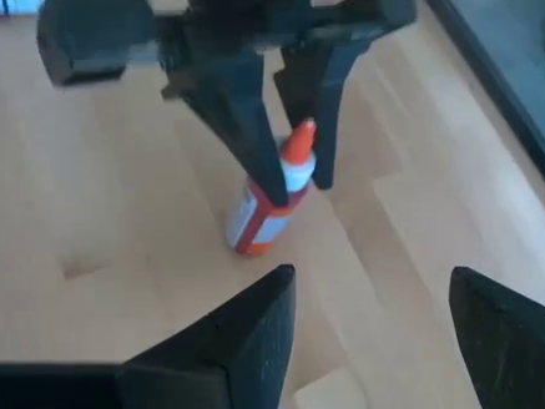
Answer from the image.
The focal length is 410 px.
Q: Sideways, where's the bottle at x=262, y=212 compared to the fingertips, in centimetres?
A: left by 5.1 centimetres
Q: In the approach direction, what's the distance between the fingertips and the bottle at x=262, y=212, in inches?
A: 4.7 inches
